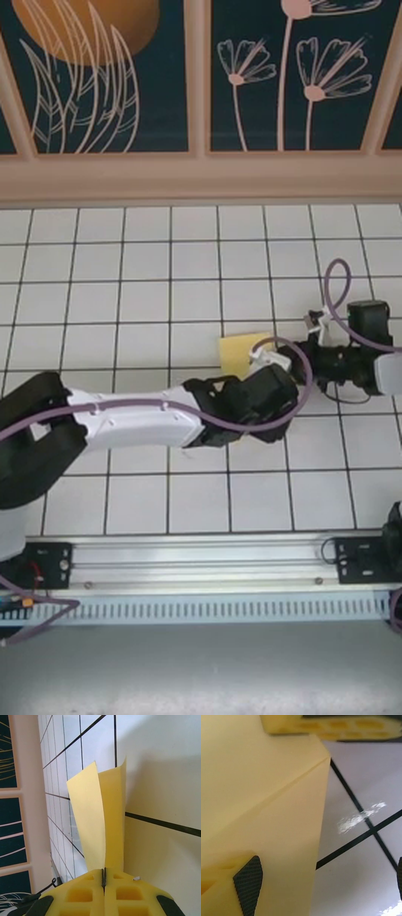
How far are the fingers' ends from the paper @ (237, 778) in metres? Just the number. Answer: 0.060
